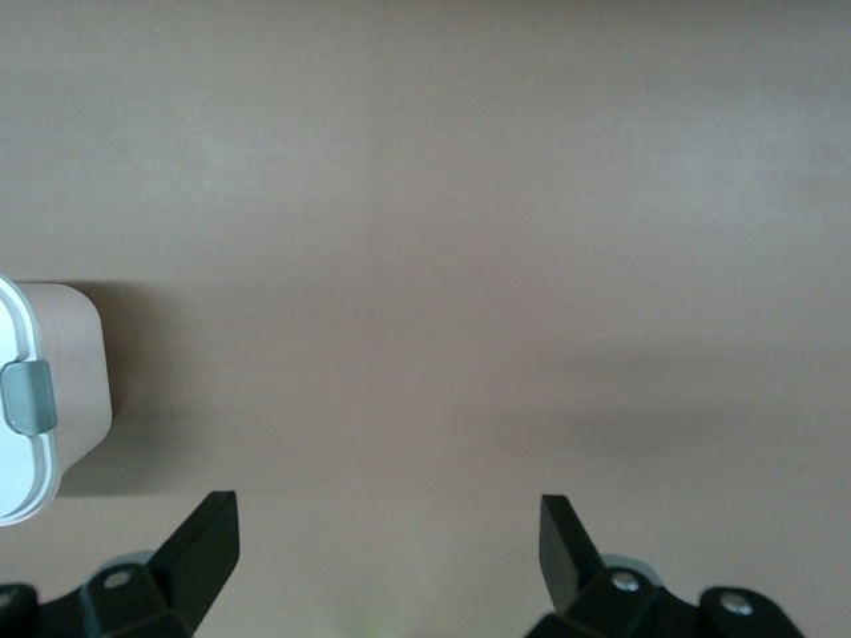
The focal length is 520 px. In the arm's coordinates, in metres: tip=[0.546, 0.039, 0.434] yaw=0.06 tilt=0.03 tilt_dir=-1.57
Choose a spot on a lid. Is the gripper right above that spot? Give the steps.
Lid: at (31, 472)
Where the gripper would land: (416, 319)
Offset right in the picture ≈ -0.336 m
Offset up in the picture ≈ -0.109 m
Picture right, in the arm's axes = (cos(yaw), sin(yaw)) = (cos(0.06), sin(0.06)) = (0.998, 0.060)
Picture up, in the arm's axes = (-sin(yaw), cos(yaw)) = (-0.060, 0.998)
Move = offset right · picture right + offset up · picture up = -0.336 · (0.998, 0.060) + (-0.109) · (-0.060, 0.998) = (-0.329, -0.129) m
Target = tip + move = (0.546, 0.039) + (-0.329, -0.129) = (0.217, -0.090) m
Distance to move = √((-0.329)² + (-0.129)²) = 0.353 m
Lined up (within 0.02 m)? 0.353 ≥ 0.02, so no
